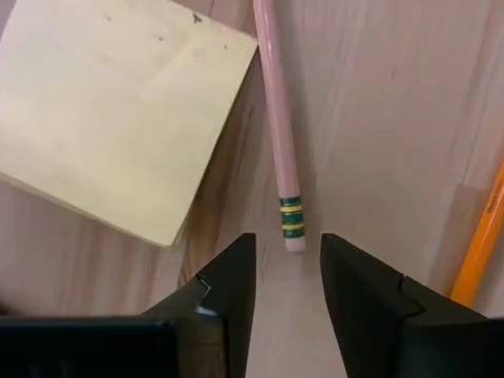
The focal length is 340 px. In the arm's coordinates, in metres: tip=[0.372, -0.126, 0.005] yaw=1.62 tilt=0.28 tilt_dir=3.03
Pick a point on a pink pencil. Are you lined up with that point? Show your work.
Pink pencil: pixel (293, 205)
Where the gripper would land: (291, 243)
Offset right in the image ≈ 0.001 m
Offset up in the image ≈ 0.014 m
Image right, in the arm's axes = (cos(yaw), sin(yaw)) = (cos(1.62), sin(1.62)) = (-0.049, 0.999)
Image up, in the arm's axes = (-sin(yaw), cos(yaw)) = (-0.999, -0.049)
Move = offset right · image right + offset up · image up = 0.001 · (-0.049, 0.999) + 0.014 · (-0.999, -0.049) = (-0.014, 0.000) m
Goal = tip + move = (0.372, -0.126) + (-0.014, 0.000) = (0.358, -0.126) m
Distance to move = √((-0.014)² + 0.000²) = 0.014 m
Lined up (within 0.02 m)? 0.014 < 0.02, so yes
